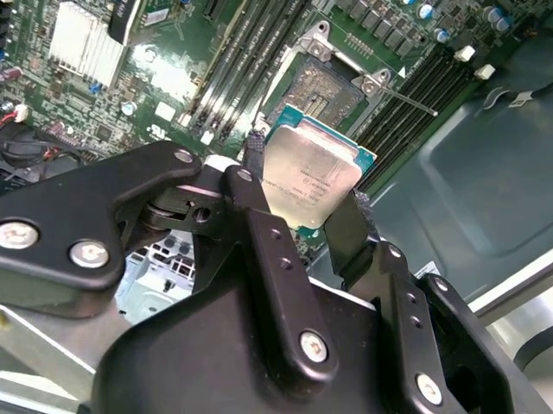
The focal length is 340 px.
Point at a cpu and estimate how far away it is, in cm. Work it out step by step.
Pixel: (310, 170)
Edge pixels: (265, 150), (344, 197)
Apparent span = √((344 − 265)² + (197 − 150)²) = 92 px
True span ≈ 4.0 cm
Depth = focal length × true span ÷ apparent span = 340 × 4.0 ÷ 92 = 14.8 cm
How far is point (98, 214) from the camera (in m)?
0.07
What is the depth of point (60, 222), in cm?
6.3
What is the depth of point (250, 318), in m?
0.07
